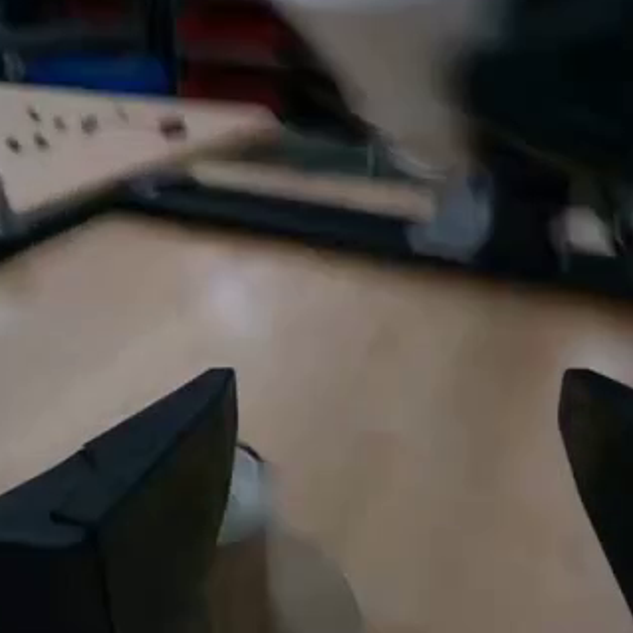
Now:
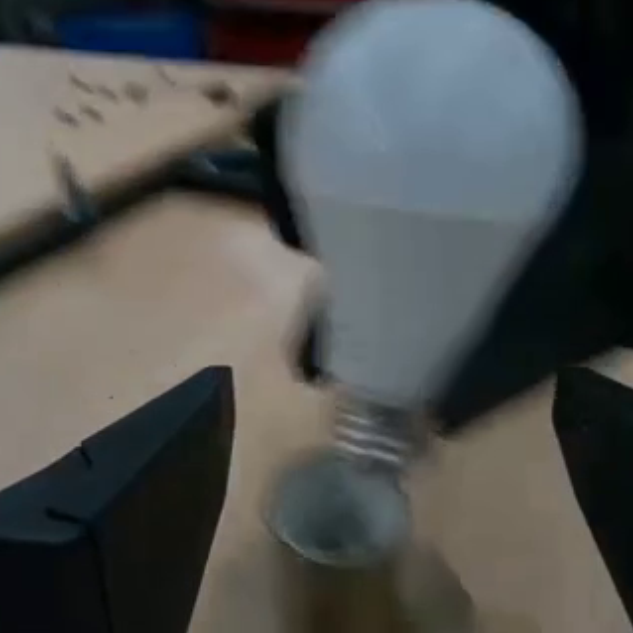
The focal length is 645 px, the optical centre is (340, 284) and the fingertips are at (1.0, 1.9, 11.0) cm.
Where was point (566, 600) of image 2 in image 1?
[458, 606]
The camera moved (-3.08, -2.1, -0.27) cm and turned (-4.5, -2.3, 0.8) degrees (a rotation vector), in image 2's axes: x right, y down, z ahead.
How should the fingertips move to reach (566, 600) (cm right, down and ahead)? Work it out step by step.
In image 1: (458, 606)
Lens distortion: small
Without the rotation = (458, 606) rotated by (4.5, 2.3, -0.8) degrees = (484, 546)
Disparity in x = 484 − 566 = -82 px
Pixels from centre = 484 − 340 = 144 px
Depth = (focal length × move right − pixels from centre × move ahead) / disparity = (645 × (-3.08) − 144 × (-0.27)) / (-82) = (-1986.6 − (-38.88)) / (-82) = -1947.72 / (-82) = 23.8 cm
Right of the camera ≈ 8.4 cm
Down from the camera ≈ 11.8 cm
From the fingertips = (right, down, depth) − fingertips = (8.4, 11.8, 23.8) − (1.0, 1.9, 11.0) = (7.4, 9.9, 12.8) cm
Between the fingers? no
